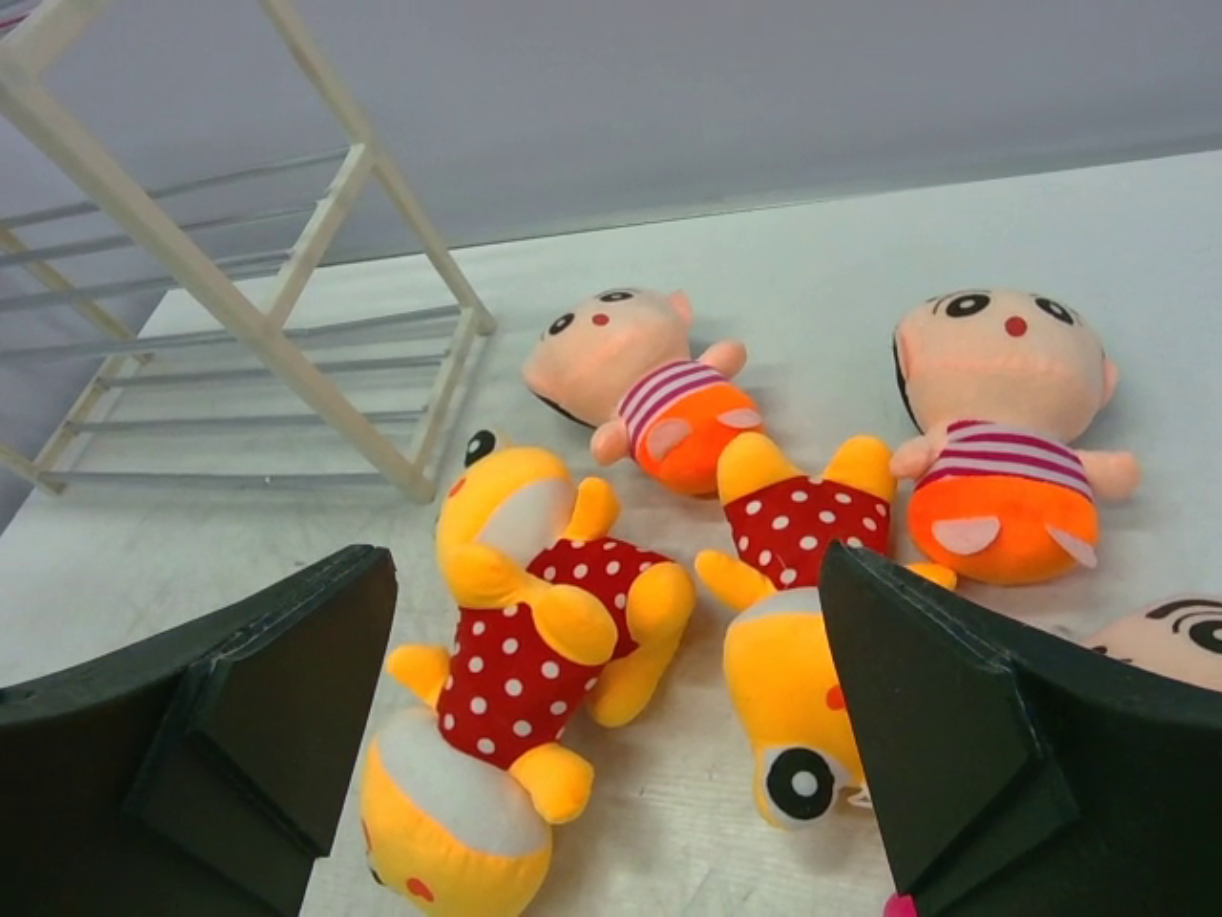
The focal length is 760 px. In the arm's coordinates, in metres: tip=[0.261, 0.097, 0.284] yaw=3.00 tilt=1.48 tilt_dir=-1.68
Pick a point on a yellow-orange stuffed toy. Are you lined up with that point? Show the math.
Yellow-orange stuffed toy: at (575, 616)
Going straight down, the gripper lands at: (774, 779)
Offset right in the picture ≈ -0.079 m
Offset up in the picture ≈ 0.073 m
Picture right, in the arm's axes = (cos(yaw), sin(yaw)) = (cos(3.00), sin(3.00)) = (-0.990, 0.141)
Picture up, in the arm's axes = (-sin(yaw), cos(yaw)) = (-0.141, -0.990)
Move = offset right * picture right + offset up * picture up = -0.079 * (-0.990, 0.141) + 0.073 * (-0.141, -0.990) = (0.068, -0.083) m
Goal = tip + move = (0.261, 0.097) + (0.068, -0.083) = (0.329, 0.014) m
Distance to move = sqrt(0.068^2 + (-0.083)^2) = 0.107 m
Lined up (within 0.02 m)? 0.107 >= 0.02, so no
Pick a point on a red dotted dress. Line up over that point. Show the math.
Red dotted dress: at (787, 524)
Going straight down, the gripper lands at: (774, 779)
Offset right in the picture ≈ 0.021 m
Offset up in the picture ≈ 0.127 m
Picture right, in the arm's axes = (cos(yaw), sin(yaw)) = (cos(3.00), sin(3.00)) = (-0.990, 0.141)
Picture up, in the arm's axes = (-sin(yaw), cos(yaw)) = (-0.141, -0.990)
Move = offset right * picture right + offset up * picture up = 0.021 * (-0.990, 0.141) + 0.127 * (-0.141, -0.990) = (-0.039, -0.123) m
Goal = tip + move = (0.261, 0.097) + (-0.039, -0.123) = (0.222, -0.026) m
Distance to move = sqrt((-0.039)^2 + (-0.123)^2) = 0.129 m
Already lined up (within 0.02 m)? 0.129 >= 0.02, so no
